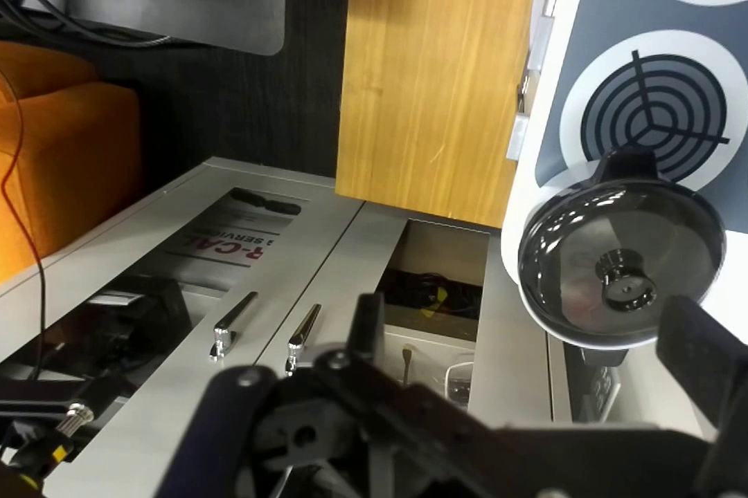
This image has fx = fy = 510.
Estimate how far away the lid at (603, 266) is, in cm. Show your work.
True span ≈ 12.2 cm
Opposite edges: (539, 321), (692, 191)
Span in pixels = √((692 − 539)² + (321 − 191)²) = 201 px
Distance from the camera = focal length × true span ÷ span in pixels = 510 × 12.2 ÷ 201 = 31.0 cm
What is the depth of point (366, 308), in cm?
14.3
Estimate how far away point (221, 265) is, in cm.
110.4
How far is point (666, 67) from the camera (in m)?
0.318
